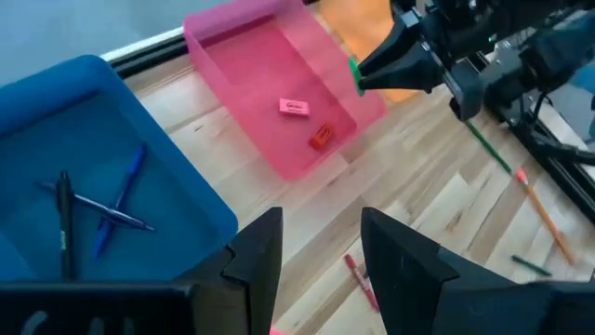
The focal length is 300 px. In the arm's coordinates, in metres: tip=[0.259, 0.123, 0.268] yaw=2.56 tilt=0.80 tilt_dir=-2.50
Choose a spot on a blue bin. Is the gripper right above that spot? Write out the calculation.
Blue bin: pixel (77, 124)
Spot straight below the gripper: (230, 272)
Gap right in the picture: about -0.195 m
Gap up in the picture: about 0.162 m
Picture right, in the arm's axes = (cos(yaw), sin(yaw)) = (cos(2.56), sin(2.56)) = (-0.836, 0.549)
Picture up, in the arm's axes = (-sin(yaw), cos(yaw)) = (-0.549, -0.836)
Move = gap right * picture right + gap up * picture up = -0.195 * (-0.836, 0.549) + 0.162 * (-0.549, -0.836) = (0.074, -0.242) m
New position = tip + move = (0.259, 0.123) + (0.074, -0.242) = (0.333, -0.119) m
Length of the move = sqrt(0.074^2 + (-0.242)^2) = 0.253 m
Lined up (within 0.02 m)? 0.253 >= 0.02, so no
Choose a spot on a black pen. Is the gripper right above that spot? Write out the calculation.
Black pen: pixel (65, 195)
Spot straight below the gripper: (230, 272)
Gap right in the picture: about -0.185 m
Gap up in the picture: about 0.074 m
Picture right, in the arm's axes = (cos(yaw), sin(yaw)) = (cos(2.56), sin(2.56)) = (-0.836, 0.549)
Picture up, in the arm's axes = (-sin(yaw), cos(yaw)) = (-0.549, -0.836)
Move = gap right * picture right + gap up * picture up = -0.185 * (-0.836, 0.549) + 0.074 * (-0.549, -0.836) = (0.114, -0.163) m
New position = tip + move = (0.259, 0.123) + (0.114, -0.163) = (0.373, -0.040) m
Length of the move = sqrt(0.114^2 + (-0.163)^2) = 0.199 m
Lined up (within 0.02 m)? 0.199 >= 0.02, so no
